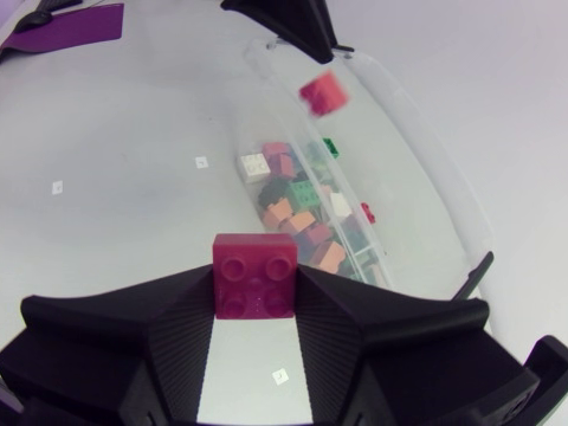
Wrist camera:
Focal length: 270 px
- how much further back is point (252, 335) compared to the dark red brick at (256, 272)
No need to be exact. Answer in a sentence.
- The additional distance from the camera to point (252, 335), beyond the dark red brick at (256, 272), is 17 cm.
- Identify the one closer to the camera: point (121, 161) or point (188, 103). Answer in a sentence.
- Comparing point (121, 161) with point (188, 103), the nearer to the camera is point (121, 161).
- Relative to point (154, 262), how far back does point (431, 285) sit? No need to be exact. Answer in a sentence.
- The difference in camera distance, point (431, 285) minus point (154, 262), is 13 cm.
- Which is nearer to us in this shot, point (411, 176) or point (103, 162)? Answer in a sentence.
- Of point (411, 176) and point (103, 162), the one in front from the camera's view is point (103, 162).
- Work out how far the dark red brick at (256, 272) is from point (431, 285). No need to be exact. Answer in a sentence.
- The 3D distance between the dark red brick at (256, 272) and point (431, 285) comes to 41 cm.
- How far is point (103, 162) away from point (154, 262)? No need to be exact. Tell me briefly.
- The distance from point (103, 162) to point (154, 262) is 15 cm.
